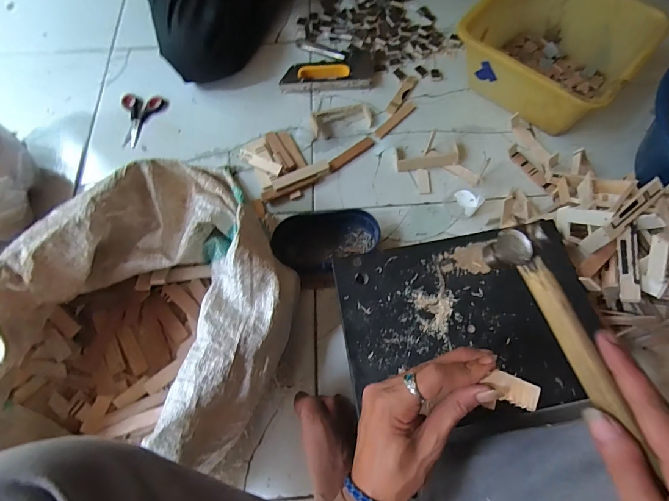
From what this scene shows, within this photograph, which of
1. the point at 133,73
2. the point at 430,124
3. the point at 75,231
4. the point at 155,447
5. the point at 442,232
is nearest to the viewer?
the point at 155,447

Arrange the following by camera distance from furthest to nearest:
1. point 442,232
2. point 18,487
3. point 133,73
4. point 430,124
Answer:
point 133,73, point 430,124, point 442,232, point 18,487

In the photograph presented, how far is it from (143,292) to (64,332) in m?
0.11

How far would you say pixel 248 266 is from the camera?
1.505 ft

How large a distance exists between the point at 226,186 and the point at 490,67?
0.46 m

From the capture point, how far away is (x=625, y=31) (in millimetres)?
598

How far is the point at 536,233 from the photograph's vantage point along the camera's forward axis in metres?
0.23

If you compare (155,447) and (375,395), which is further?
(155,447)

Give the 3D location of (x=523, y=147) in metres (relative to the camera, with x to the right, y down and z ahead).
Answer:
(0.329, -0.180, 0.627)

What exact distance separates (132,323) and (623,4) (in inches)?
36.21

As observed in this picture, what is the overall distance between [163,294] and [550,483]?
20.66 inches

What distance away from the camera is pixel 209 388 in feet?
1.36

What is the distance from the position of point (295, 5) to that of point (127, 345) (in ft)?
2.32

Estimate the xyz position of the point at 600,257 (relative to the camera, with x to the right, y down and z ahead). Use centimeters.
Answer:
(31.8, 0.8, 42.1)

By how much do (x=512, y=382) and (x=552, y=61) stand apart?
662 mm

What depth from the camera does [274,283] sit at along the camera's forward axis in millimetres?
467

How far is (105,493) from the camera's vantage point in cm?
26.4

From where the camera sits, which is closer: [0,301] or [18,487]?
[18,487]

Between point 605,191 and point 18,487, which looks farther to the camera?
point 605,191

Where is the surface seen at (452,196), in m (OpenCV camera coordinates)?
(0.195, -0.089, 0.606)

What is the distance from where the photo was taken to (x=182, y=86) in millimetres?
732

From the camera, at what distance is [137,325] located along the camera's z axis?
56.9 centimetres

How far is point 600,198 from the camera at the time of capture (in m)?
0.48
